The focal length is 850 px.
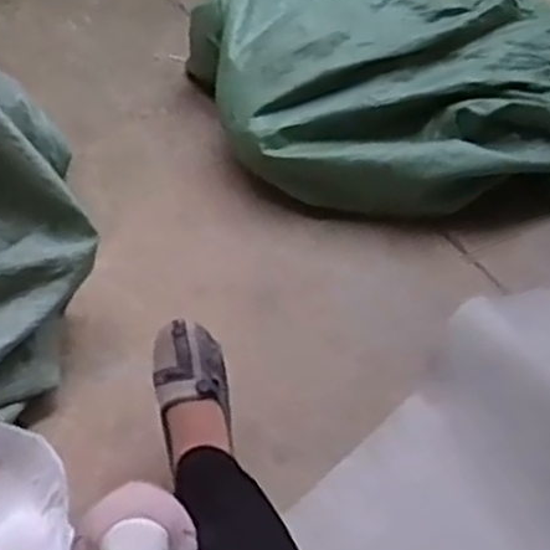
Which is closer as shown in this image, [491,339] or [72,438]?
[72,438]

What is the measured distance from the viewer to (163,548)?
643 mm

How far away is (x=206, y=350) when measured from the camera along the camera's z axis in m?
1.03

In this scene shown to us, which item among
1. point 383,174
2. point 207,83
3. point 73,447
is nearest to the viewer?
point 73,447

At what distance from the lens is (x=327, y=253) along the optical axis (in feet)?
4.50

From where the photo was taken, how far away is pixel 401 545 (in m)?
1.05

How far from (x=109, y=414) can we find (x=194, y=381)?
17.1 centimetres

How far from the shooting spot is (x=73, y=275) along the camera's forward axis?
108.8 cm

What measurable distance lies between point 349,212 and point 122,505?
854 millimetres

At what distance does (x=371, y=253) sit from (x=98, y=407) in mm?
523

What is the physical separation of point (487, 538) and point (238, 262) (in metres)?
0.51

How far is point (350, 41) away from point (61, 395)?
82.1cm

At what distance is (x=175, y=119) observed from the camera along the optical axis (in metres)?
1.59

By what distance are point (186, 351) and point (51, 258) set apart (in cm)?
21.1

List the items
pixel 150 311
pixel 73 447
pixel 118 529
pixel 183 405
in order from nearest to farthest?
pixel 118 529, pixel 183 405, pixel 73 447, pixel 150 311

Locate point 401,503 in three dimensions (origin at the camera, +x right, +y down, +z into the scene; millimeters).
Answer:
(148, 266, 1081)

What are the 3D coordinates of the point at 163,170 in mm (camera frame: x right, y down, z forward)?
(-212, -198, 1601)

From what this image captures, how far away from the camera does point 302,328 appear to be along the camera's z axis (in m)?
1.32

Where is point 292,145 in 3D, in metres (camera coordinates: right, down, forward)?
(0.029, -0.213, 1.399)

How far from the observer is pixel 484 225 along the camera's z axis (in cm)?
147.9

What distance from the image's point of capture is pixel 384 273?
1.40 m

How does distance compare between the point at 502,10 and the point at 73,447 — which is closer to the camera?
the point at 73,447

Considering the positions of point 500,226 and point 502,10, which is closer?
point 500,226
